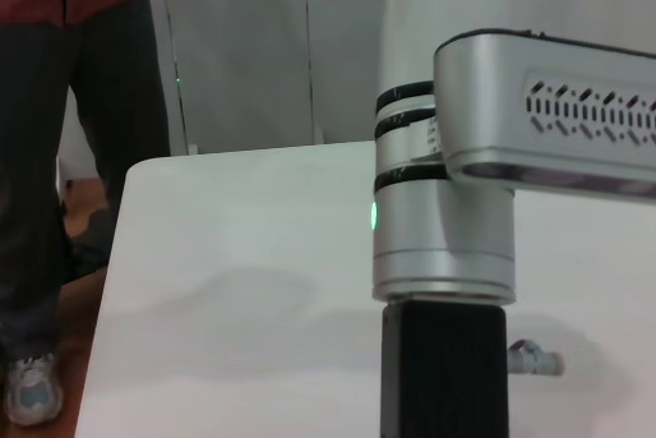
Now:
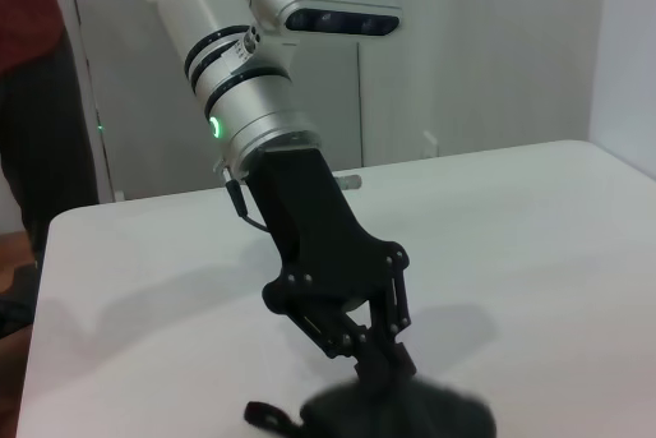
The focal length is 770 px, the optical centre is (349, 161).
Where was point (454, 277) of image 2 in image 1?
[539, 257]
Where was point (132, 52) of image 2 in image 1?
[211, 6]
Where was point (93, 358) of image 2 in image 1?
[164, 311]
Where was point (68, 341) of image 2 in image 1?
[139, 292]
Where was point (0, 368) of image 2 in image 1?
[72, 308]
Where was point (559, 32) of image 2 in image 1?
out of view
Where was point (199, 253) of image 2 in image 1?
[273, 212]
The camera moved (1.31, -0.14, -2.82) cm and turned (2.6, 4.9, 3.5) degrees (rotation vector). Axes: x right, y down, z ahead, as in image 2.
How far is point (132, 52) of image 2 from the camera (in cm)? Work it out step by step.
Match in image 1: (211, 6)
Lens distortion: small
Corrected for the turn = (211, 6) rotated by (-2.6, -4.9, -3.5) degrees = (135, 50)
Shift in x = 135 - 132 = 3 px, too small to triangulate
Estimated depth ≈ 181.5 cm
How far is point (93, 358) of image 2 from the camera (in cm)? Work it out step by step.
Match in image 1: (164, 311)
Lens distortion: small
Corrected for the turn = (164, 311) rotated by (-2.6, -4.9, -3.5) degrees = (101, 365)
Shift in x = 101 - 93 = 8 px, too small to triangulate
Estimated depth ≈ 53.1 cm
